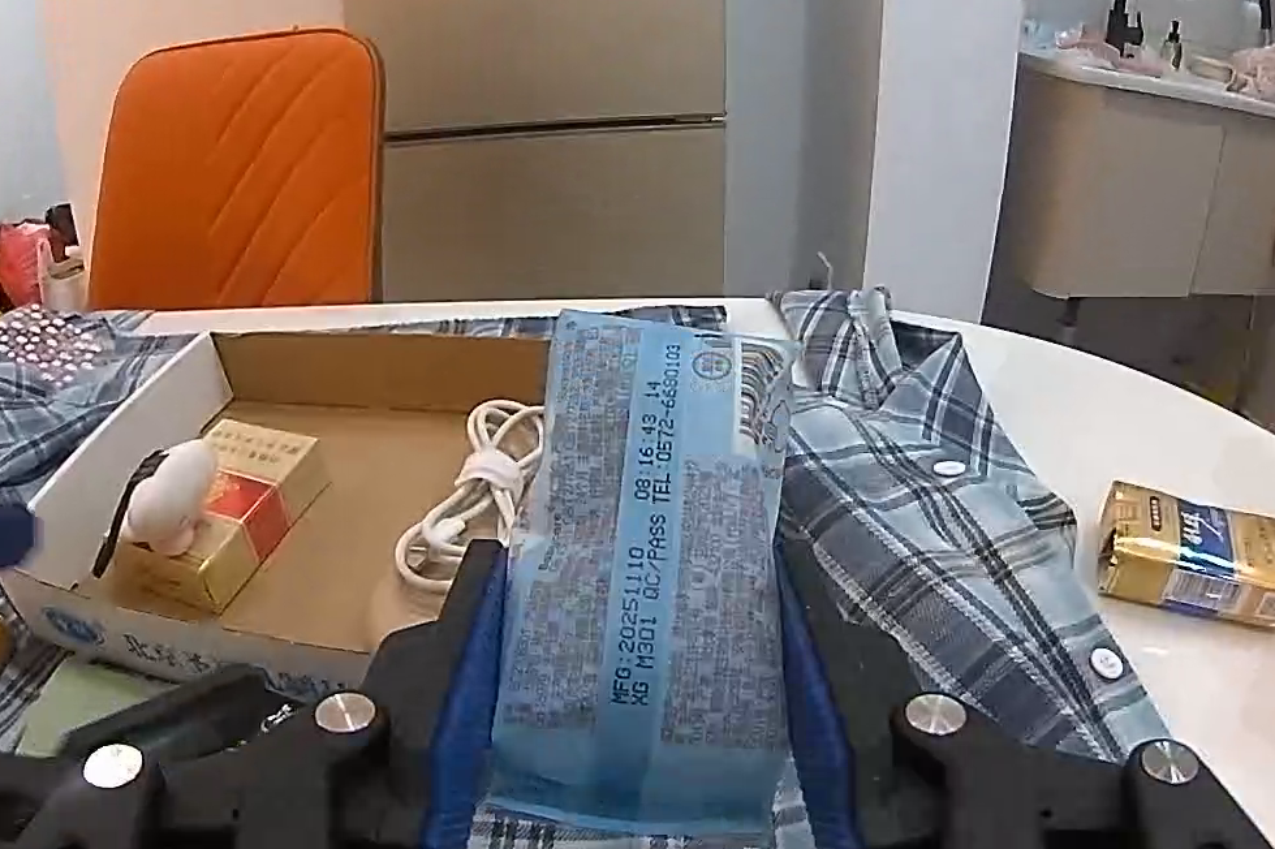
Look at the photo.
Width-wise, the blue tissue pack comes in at 3.5 centimetres.
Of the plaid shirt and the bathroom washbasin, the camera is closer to the plaid shirt.
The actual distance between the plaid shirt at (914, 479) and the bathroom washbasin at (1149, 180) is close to 127.3 centimetres.
